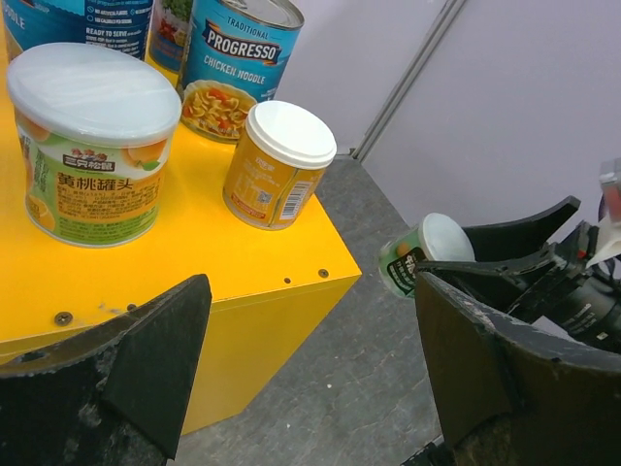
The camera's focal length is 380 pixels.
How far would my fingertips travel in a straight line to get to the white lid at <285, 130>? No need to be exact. 14 cm.
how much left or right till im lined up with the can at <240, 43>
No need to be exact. 5 cm to the left.
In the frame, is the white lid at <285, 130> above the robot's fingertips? Yes.
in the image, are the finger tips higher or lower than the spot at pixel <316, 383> Higher.
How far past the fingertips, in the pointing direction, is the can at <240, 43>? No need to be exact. 20 cm.
